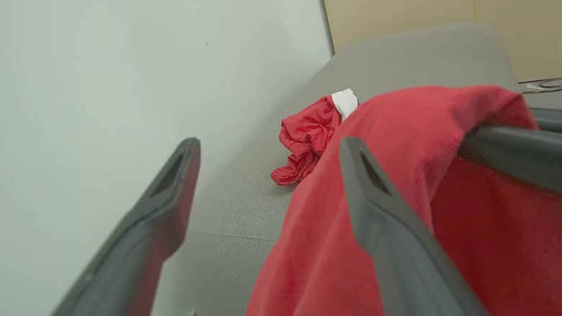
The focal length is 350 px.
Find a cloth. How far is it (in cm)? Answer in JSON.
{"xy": [308, 128], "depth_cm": 48.9}
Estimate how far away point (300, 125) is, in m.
0.49
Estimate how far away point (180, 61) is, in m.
0.75
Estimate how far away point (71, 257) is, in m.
0.52
